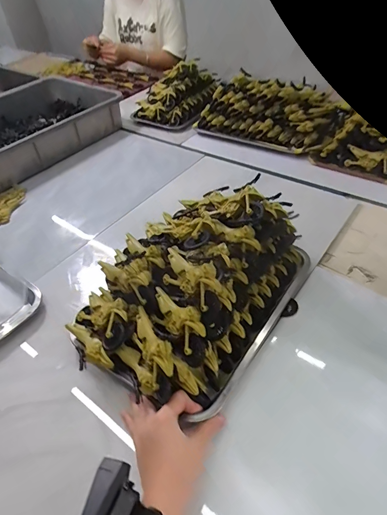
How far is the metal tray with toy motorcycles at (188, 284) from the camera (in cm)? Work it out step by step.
Edge pixels: (260, 175), (124, 381)
Actual size ≈ 35.3 cm
Size in pixels = √((260 - 124)² + (381 - 175)²) = 247 px
Focal length ≈ 340 px
Depth = focal length × actual size / size in pixels = 340 × 35.3 / 247 = 48.6 cm
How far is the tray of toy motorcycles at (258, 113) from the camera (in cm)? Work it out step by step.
Edge pixels: (210, 100), (336, 129)
Actual size ≈ 35.1 cm
Size in pixels = √((336 - 210)² + (129 - 100)²) = 129 px
Depth = focal length × actual size / size in pixels = 340 × 35.1 / 129 = 92.5 cm
